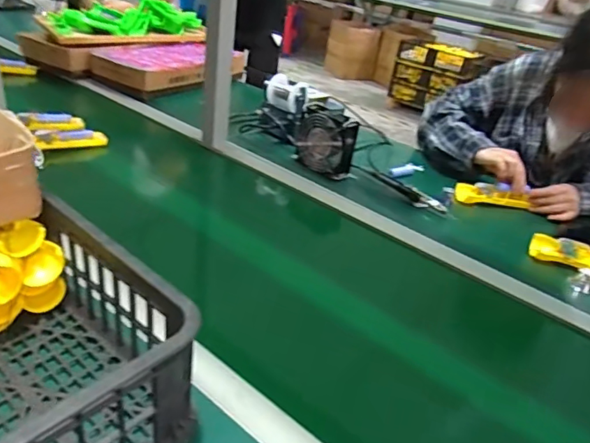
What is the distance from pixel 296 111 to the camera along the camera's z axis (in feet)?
3.461

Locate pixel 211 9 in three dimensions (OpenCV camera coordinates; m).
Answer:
(-0.153, -0.391, 0.920)

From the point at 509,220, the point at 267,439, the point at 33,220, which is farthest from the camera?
the point at 509,220

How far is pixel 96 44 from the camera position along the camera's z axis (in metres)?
1.346

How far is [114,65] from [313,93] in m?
0.540

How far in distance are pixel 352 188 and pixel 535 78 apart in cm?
46.4

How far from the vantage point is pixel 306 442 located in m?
0.482

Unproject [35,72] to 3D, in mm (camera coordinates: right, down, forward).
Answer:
(-689, -397, 1308)

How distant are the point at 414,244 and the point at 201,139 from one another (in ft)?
1.594

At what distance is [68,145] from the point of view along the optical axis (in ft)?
3.134

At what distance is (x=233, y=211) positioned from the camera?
111.8 cm

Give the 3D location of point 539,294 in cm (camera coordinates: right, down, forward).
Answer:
(36.1, 10.8, 74.8)

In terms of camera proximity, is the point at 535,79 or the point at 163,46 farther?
the point at 163,46

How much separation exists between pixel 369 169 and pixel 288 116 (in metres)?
0.219

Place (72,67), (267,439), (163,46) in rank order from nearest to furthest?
(267,439) < (72,67) < (163,46)

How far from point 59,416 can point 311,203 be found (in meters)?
0.755

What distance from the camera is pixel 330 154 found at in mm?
973

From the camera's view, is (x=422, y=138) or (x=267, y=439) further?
(x=422, y=138)

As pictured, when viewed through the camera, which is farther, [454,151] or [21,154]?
[454,151]

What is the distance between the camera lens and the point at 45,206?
53.1cm

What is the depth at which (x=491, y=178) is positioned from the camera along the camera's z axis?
105.6cm

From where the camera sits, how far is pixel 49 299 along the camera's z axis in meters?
0.567

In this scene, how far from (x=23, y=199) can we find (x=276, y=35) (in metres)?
1.632
